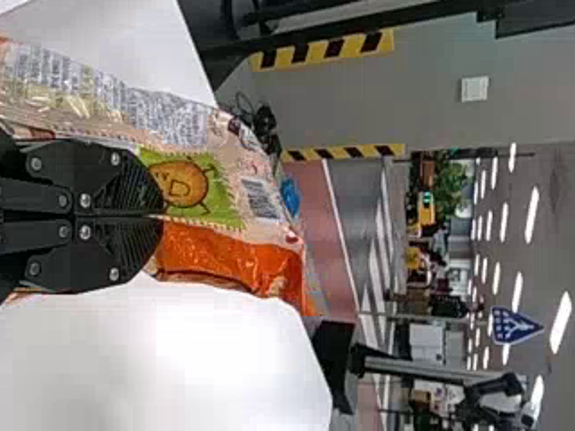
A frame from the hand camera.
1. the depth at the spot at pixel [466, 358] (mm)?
10382 mm
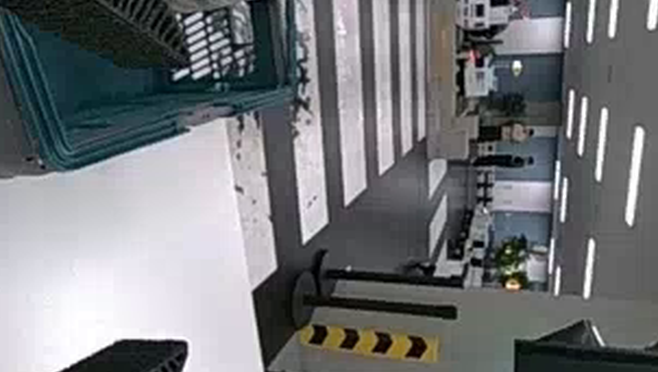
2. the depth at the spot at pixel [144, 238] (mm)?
523 mm
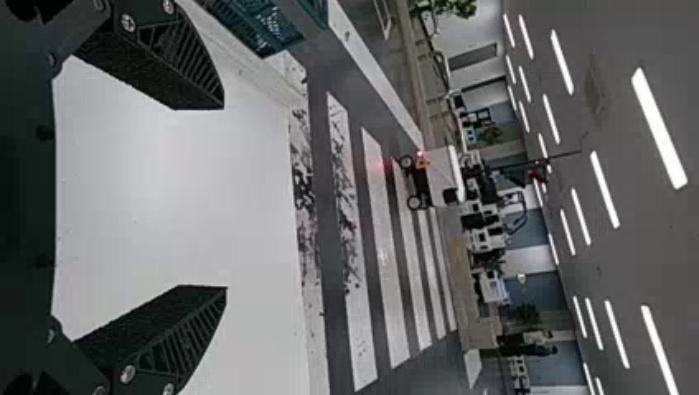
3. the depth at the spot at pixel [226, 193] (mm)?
522 mm
